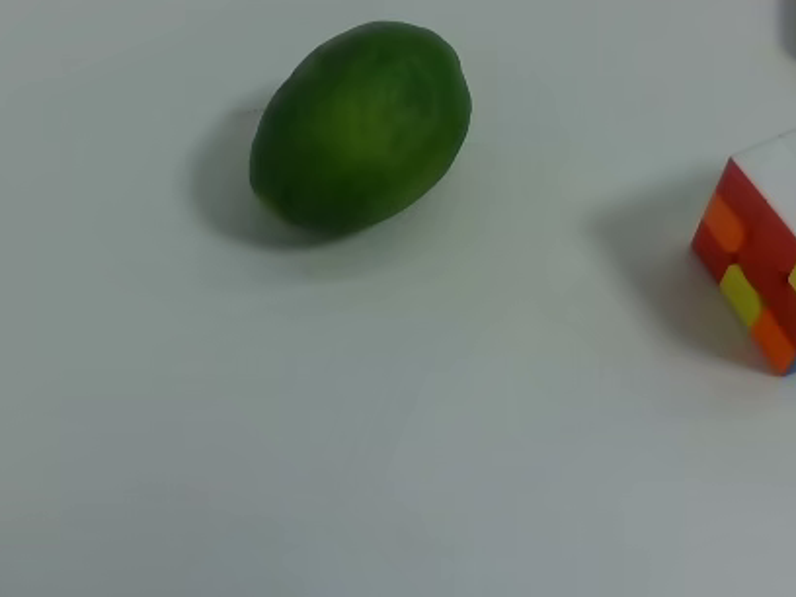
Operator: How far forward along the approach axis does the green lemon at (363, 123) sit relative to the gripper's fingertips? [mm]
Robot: Around 203 mm.
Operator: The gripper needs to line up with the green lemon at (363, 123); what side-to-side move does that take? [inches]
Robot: Right 0.7 in.
